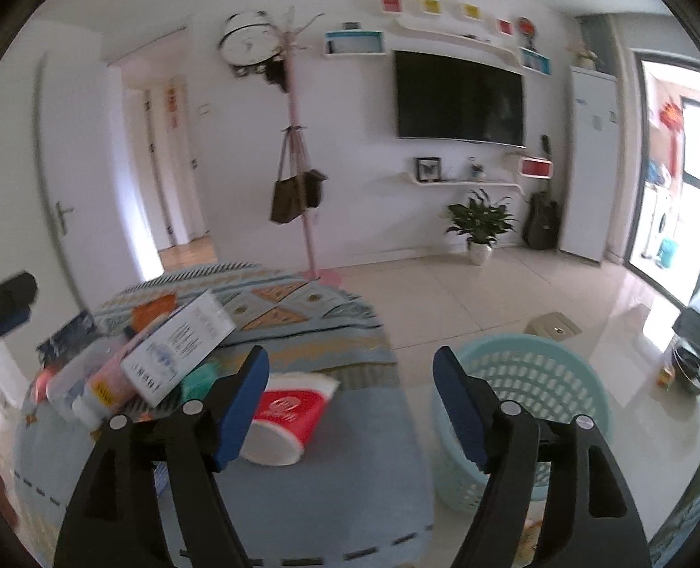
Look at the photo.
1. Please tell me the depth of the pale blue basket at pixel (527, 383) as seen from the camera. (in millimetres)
378 mm from the camera.
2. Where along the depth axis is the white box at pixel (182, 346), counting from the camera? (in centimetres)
23.2 cm or so.
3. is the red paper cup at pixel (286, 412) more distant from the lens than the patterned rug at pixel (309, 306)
No
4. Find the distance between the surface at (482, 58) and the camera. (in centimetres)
133.0 cm, roughly.
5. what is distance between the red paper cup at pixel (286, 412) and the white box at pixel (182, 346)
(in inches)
It comes to 5.4 in.
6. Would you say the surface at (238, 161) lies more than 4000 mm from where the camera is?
No
